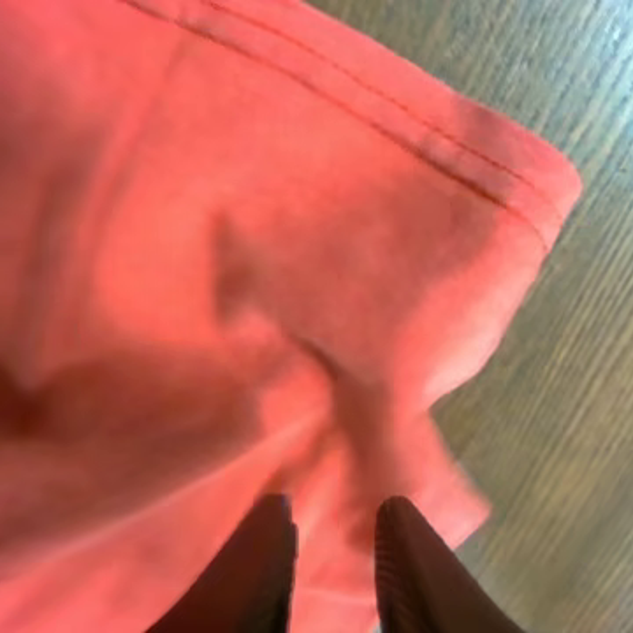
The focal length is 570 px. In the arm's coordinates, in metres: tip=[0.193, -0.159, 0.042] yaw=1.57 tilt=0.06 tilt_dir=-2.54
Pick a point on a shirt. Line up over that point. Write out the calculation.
Shirt: pixel (41, 264)
Where the gripper would land: (339, 388)
Error right in the picture ≈ -0.069 m
Error up in the picture ≈ 0.029 m
Picture right, in the arm's axes = (cos(yaw), sin(yaw)) = (cos(1.57), sin(1.57)) = (0.001, 1.000)
Picture up, in the arm's axes = (-sin(yaw), cos(yaw)) = (-1.000, 0.001)
Move = error right · picture right + error up · picture up = -0.069 · (0.001, 1.000) + 0.029 · (-1.000, 0.001) = (-0.029, -0.069) m
Target = tip + move = (0.193, -0.159) + (-0.029, -0.069) = (0.164, -0.228) m
Distance to move = √((-0.029)² + (-0.069)²) = 0.075 m
Lined up already (within 0.02 m)? 0.075 ≥ 0.02, so no
